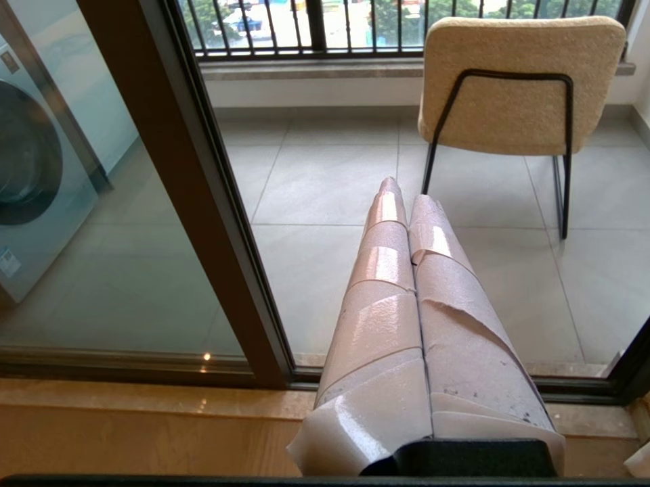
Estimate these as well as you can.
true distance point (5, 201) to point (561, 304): 155.1 cm
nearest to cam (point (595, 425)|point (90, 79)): Point (90, 79)
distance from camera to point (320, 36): 228.9 cm
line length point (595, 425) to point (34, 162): 143.2 cm
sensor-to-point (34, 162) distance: 82.4 cm
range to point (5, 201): 90.0 cm
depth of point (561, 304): 142.6 cm
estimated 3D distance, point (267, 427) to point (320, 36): 191.0 cm
